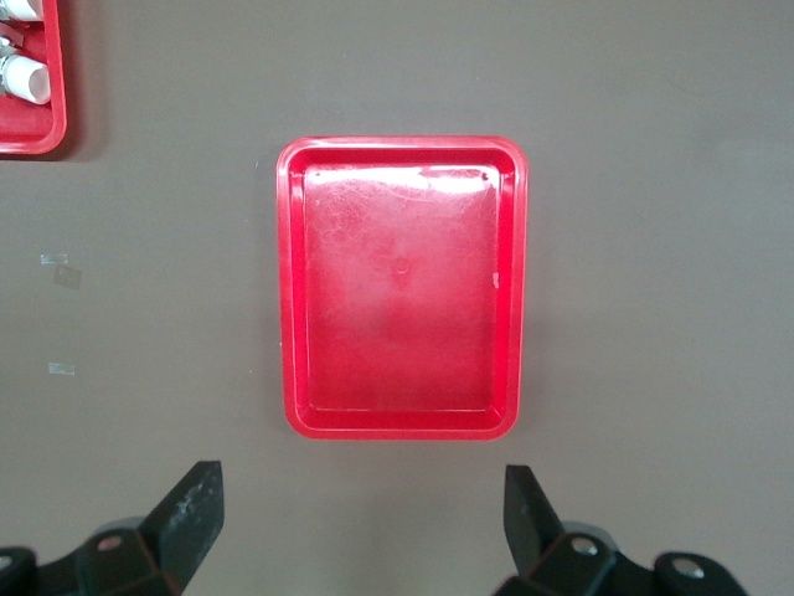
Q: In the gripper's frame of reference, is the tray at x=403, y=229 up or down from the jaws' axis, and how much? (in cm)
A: up by 9 cm
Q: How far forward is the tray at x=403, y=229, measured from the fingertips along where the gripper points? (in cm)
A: 39 cm
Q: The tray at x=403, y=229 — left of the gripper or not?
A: no
